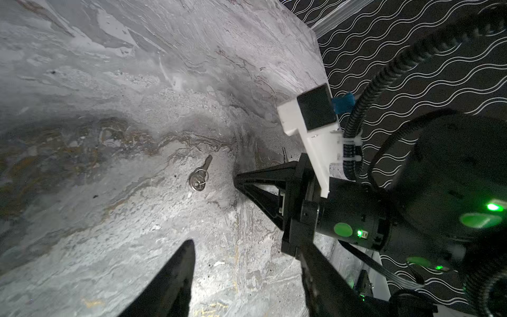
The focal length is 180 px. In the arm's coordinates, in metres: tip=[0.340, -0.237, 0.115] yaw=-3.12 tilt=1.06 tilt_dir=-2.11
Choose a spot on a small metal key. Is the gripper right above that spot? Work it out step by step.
Small metal key: pixel (199, 176)
Spot straight below the gripper: (169, 239)
Offset right in the picture ≈ 0.024 m
Offset up in the picture ≈ 0.058 m
Picture right, in the arm's axes = (cos(yaw), sin(yaw)) = (cos(-3.12), sin(-3.12)) = (-1.000, -0.022)
Picture up, in the arm's axes = (-sin(yaw), cos(yaw)) = (0.022, -1.000)
Move = offset right × picture right + offset up × picture up = 0.024 × (-1.000, -0.022) + 0.058 × (0.022, -1.000) = (-0.023, -0.059) m
New position = tip + move = (0.340, -0.237) + (-0.023, -0.059) = (0.317, -0.296) m
Length of the move = √((-0.023)² + (-0.059)²) = 0.063 m
Lined up (within 0.02 m)? 0.063 ≥ 0.02, so no
